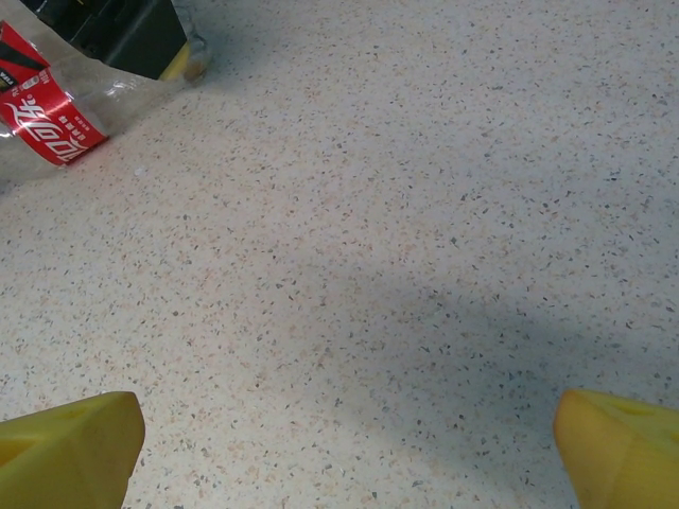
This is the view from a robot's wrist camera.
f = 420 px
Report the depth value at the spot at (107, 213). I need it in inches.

12.6 in.

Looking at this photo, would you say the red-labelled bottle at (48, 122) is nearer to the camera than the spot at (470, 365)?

No.

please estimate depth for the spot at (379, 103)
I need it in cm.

31.3 cm.

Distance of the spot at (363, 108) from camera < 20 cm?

No.

